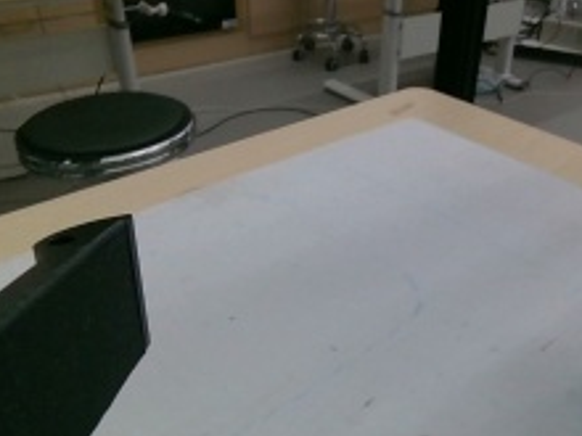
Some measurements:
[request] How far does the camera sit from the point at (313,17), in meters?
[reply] Close to 2.902 m.
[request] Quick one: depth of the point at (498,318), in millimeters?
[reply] The depth is 316 mm.
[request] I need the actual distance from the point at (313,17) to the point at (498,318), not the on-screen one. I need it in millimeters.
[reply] Roughly 2797 mm in a straight line.
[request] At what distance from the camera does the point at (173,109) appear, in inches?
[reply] That's 45.1 in.
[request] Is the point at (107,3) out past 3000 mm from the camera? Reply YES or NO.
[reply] NO
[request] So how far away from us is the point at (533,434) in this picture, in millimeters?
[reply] Around 250 mm.
